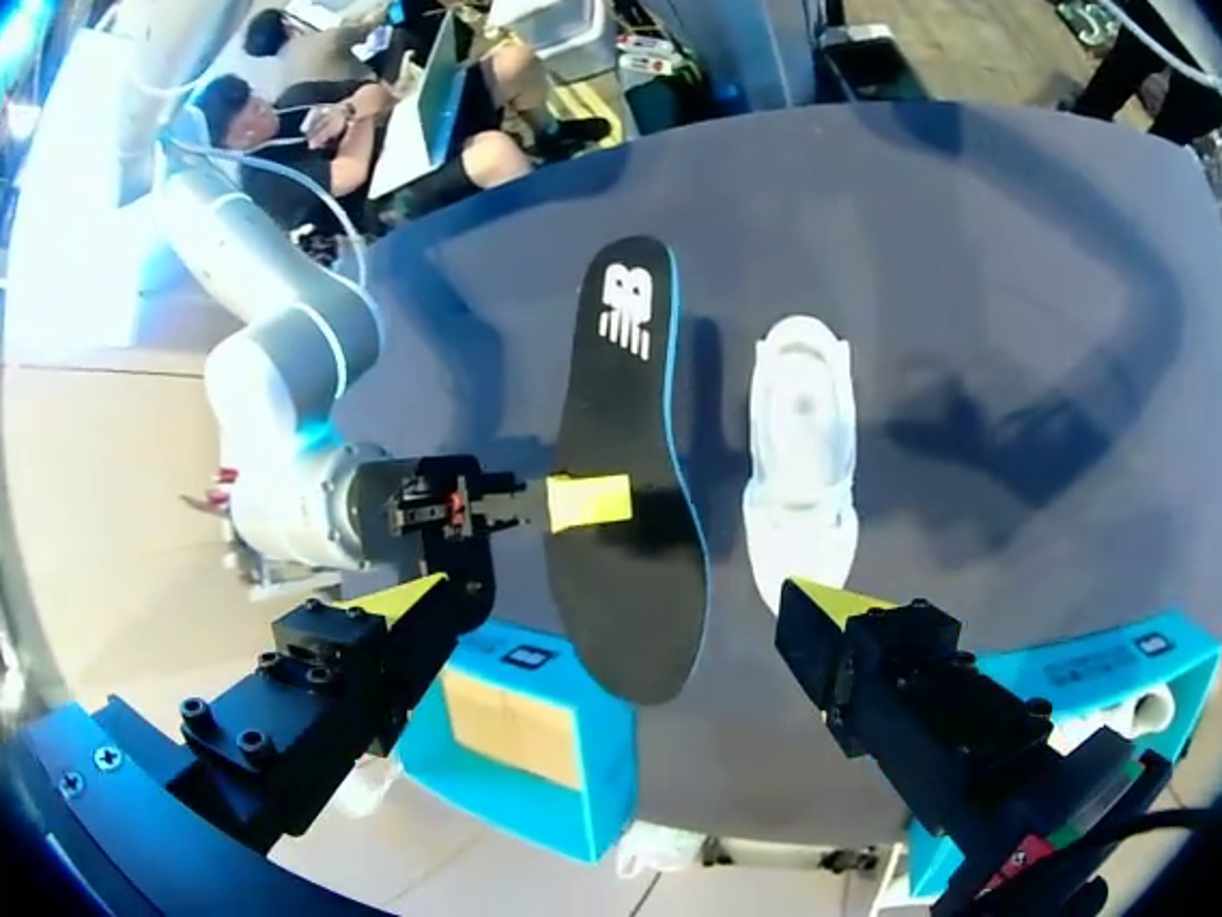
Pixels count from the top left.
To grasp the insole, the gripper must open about 6 centimeters.
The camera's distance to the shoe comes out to 35 centimeters.
